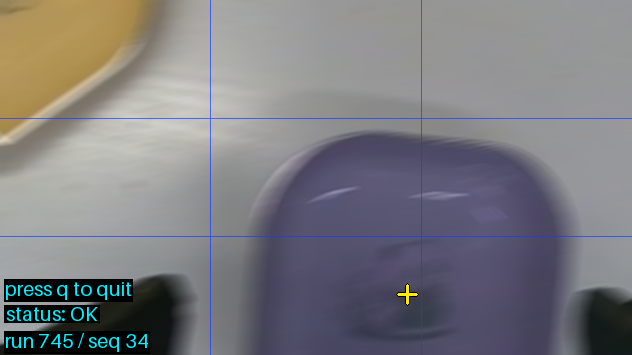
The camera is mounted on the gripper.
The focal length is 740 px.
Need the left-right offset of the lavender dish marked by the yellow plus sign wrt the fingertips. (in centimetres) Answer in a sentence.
The left/right gap between the gripper fingers and the lavender dish marked by the yellow plus sign measures 0.6cm to the right.
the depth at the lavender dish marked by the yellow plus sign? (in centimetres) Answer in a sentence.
Relative to the camera, the lavender dish marked by the yellow plus sign sits at a depth of 35.7cm.
